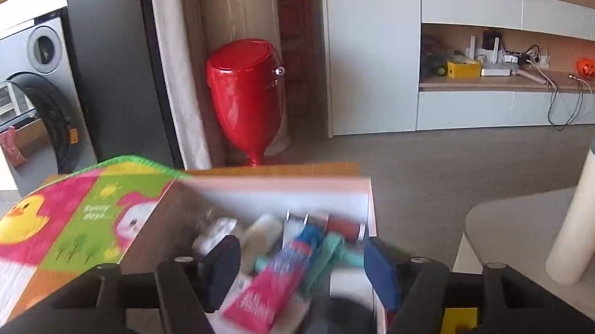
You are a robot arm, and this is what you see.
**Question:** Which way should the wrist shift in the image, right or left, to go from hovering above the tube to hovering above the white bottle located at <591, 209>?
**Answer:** Right.

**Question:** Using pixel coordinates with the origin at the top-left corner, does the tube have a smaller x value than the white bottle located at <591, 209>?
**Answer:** Yes.

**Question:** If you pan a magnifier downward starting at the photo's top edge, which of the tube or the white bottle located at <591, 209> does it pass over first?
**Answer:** The white bottle.

